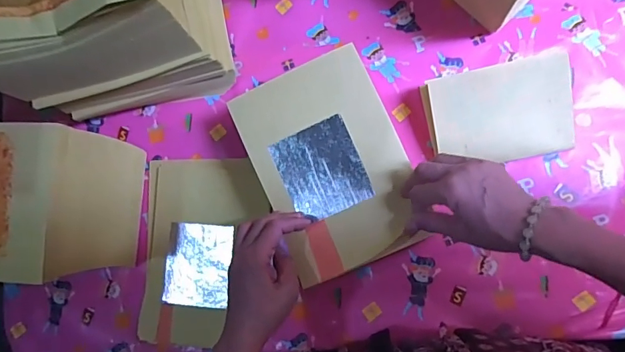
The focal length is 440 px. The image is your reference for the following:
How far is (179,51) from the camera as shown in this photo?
19.75 inches

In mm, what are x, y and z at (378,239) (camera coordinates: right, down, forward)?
(71, 69, 478)

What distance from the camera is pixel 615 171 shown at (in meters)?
0.54

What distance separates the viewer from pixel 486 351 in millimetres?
428

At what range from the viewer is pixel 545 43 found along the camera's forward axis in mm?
557

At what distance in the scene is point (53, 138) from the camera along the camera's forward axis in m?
0.44

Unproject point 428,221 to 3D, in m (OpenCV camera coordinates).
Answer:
(0.114, 0.045, 0.434)

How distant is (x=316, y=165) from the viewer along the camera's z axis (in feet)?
1.64

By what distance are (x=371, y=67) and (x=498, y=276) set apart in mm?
311

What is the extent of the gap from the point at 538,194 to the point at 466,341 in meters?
0.21

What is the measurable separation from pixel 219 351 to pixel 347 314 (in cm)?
19.6

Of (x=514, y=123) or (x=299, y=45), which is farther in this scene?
(x=299, y=45)

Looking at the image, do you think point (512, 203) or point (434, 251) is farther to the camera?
point (434, 251)

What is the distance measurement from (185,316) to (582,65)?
602 millimetres

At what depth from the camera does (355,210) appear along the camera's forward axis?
1.602ft

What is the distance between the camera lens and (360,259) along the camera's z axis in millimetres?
478

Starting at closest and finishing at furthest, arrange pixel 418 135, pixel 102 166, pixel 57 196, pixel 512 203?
pixel 512 203 < pixel 57 196 < pixel 102 166 < pixel 418 135

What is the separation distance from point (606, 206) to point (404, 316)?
27.6cm

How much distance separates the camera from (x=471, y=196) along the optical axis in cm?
38.9

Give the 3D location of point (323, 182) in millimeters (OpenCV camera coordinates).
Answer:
(12, 7, 497)

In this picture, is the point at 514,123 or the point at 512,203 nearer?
the point at 512,203

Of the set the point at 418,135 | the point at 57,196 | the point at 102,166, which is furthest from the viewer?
the point at 418,135

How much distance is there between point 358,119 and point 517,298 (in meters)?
0.29
